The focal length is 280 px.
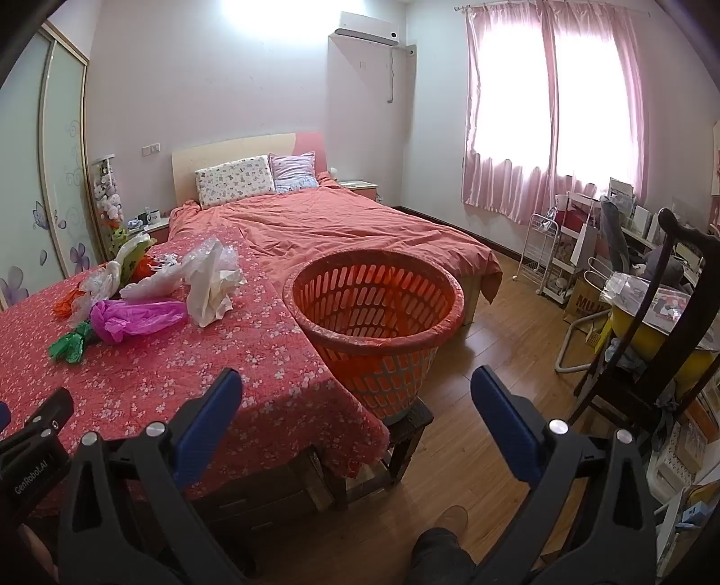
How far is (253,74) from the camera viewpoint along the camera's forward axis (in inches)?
72.33

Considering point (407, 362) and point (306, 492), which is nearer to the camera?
point (407, 362)

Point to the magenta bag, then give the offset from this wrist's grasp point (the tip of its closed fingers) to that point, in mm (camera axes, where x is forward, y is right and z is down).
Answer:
[135, 317], offset (130, -277, -8)

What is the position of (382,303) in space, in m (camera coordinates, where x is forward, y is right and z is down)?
(0.581, 0.050, 0.018)

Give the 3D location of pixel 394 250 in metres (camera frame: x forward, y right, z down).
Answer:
(0.523, 0.068, -0.083)

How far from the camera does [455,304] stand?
37.7 centimetres

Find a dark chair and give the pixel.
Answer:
[652, 338]

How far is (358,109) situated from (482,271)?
241.9cm

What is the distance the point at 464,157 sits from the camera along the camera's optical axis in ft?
7.85

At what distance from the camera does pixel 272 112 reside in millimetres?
2131

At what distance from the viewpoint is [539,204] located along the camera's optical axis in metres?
1.85

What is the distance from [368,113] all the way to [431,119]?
716mm

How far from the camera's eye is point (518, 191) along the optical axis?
200.3 centimetres

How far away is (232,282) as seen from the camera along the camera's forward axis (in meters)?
0.33

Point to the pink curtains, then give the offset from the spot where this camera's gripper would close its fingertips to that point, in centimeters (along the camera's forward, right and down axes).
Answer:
[562, 113], offset (124.5, 161.3, -147.4)

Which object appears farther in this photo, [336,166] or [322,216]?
[336,166]

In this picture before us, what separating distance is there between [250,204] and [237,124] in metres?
0.94

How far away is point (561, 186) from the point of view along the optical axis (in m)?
1.65

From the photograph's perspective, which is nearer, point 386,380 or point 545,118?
point 386,380

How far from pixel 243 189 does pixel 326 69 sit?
1.58m

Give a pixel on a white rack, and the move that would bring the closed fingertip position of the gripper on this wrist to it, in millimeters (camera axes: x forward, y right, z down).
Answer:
(553, 257), offset (1522, 1424, -310)

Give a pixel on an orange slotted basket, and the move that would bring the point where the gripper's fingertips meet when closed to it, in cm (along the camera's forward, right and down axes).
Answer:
[375, 315], offset (46.7, 3.5, 0.9)

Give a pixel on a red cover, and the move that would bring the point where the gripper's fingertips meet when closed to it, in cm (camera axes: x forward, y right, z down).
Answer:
[338,225], offset (134.6, -11.3, -41.1)
